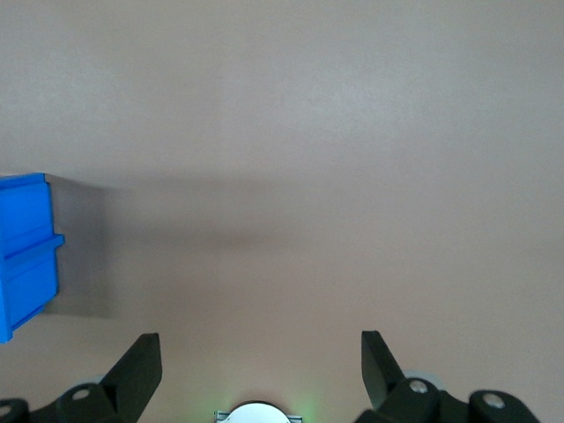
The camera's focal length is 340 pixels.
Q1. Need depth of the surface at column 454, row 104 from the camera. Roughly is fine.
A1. The depth is 23 inches.

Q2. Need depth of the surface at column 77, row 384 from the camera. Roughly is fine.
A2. The depth is 28 inches.

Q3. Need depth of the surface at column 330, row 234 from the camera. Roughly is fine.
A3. The depth is 25 inches.

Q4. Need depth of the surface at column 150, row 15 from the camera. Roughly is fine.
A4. The depth is 22 inches.

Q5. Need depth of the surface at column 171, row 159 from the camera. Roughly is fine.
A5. The depth is 24 inches.

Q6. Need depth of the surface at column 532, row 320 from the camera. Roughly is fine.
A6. The depth is 26 inches.

